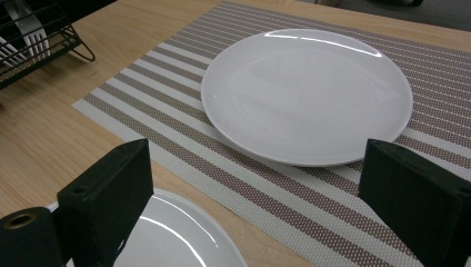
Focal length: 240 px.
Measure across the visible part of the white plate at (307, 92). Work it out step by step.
Real size ≈ 19.4 cm
Edges: (201, 97), (411, 97)
Size in the image = 411 - 201 = 210 px
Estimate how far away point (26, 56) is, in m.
0.28
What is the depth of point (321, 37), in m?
0.29
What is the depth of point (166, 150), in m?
0.23
